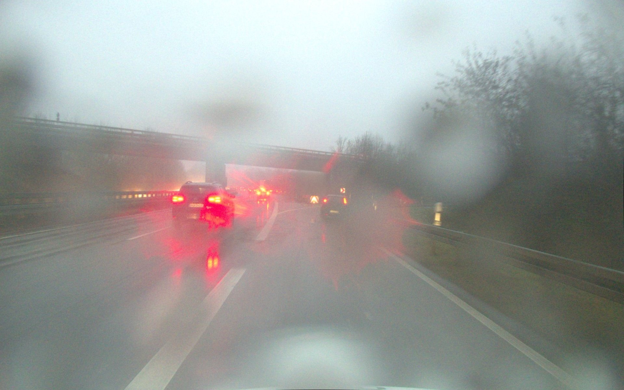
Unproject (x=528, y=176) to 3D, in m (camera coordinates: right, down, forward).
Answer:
(9.42, -0.63, 23.33)

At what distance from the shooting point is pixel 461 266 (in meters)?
10.9

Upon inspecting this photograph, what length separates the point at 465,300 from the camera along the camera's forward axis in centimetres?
756

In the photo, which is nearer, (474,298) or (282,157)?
(474,298)

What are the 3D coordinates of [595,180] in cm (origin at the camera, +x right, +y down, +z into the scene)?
(1187, -47, 2242)

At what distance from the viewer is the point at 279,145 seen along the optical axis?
74.9 m

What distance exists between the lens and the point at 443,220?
12761mm

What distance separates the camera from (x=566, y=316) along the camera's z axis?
249 inches

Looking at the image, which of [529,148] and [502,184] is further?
[529,148]

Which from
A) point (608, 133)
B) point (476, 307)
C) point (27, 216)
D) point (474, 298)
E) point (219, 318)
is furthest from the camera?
point (608, 133)

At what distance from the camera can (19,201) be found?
19.2 m

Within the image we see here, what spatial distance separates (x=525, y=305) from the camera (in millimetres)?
7137

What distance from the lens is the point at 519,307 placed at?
6.93 metres

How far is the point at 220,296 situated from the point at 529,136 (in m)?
22.7

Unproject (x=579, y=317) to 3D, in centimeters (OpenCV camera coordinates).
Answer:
(319, 145, 637)

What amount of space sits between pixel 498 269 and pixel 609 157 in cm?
1400

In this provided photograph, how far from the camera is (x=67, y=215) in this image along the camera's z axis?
21.7 meters

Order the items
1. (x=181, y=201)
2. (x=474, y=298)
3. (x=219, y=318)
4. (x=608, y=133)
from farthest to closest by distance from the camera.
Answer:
1. (x=608, y=133)
2. (x=181, y=201)
3. (x=474, y=298)
4. (x=219, y=318)

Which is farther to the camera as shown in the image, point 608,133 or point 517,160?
point 517,160

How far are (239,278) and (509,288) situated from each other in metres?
4.42

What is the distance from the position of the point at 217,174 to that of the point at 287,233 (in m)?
34.3

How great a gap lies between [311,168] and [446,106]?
140 feet

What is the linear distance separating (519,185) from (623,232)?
5.31 metres
